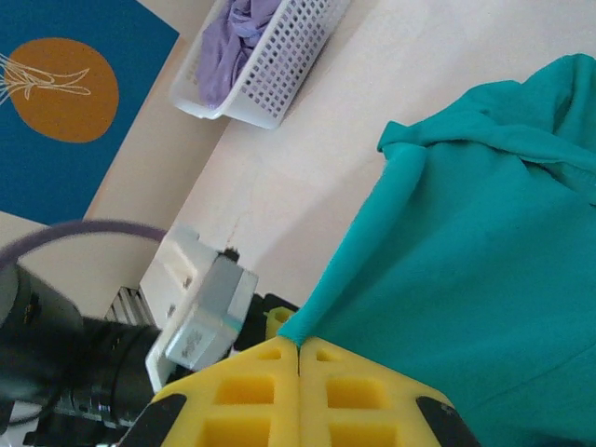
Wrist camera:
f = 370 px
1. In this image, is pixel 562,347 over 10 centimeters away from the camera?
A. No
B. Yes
B.
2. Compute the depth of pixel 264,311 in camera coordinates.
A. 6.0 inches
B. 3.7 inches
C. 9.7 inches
C.
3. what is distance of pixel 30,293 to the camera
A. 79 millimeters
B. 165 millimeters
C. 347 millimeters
B.
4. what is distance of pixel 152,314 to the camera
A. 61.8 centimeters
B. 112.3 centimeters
A.
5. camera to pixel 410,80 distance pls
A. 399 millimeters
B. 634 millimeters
A.
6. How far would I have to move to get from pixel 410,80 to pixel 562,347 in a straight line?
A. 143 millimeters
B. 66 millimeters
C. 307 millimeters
C.
